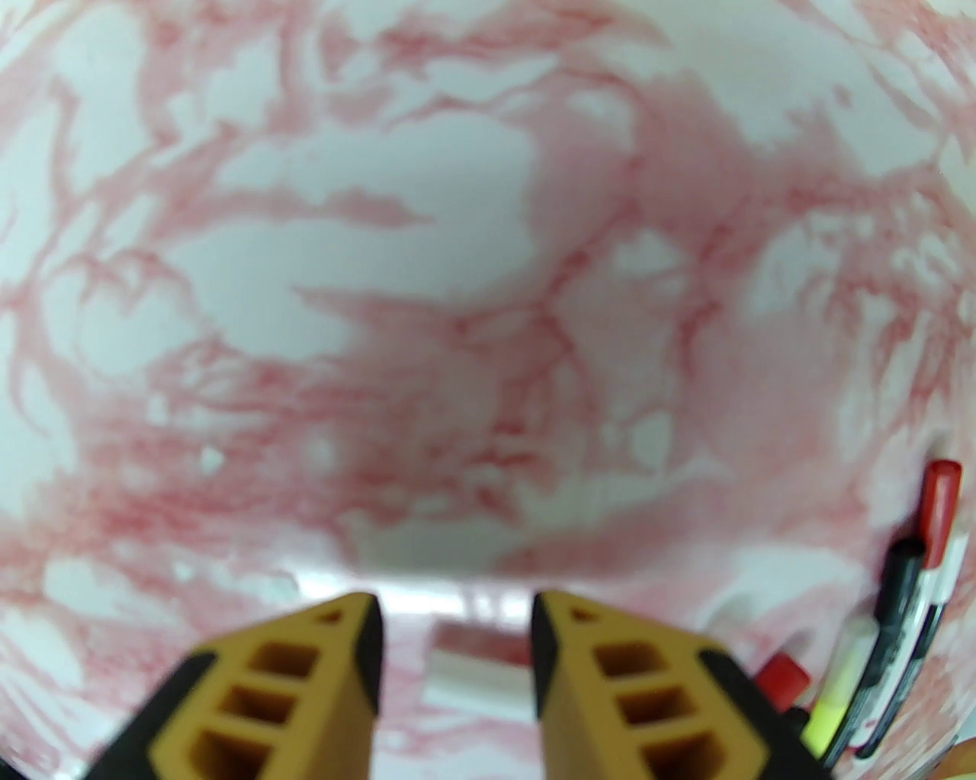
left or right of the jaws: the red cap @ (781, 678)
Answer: right
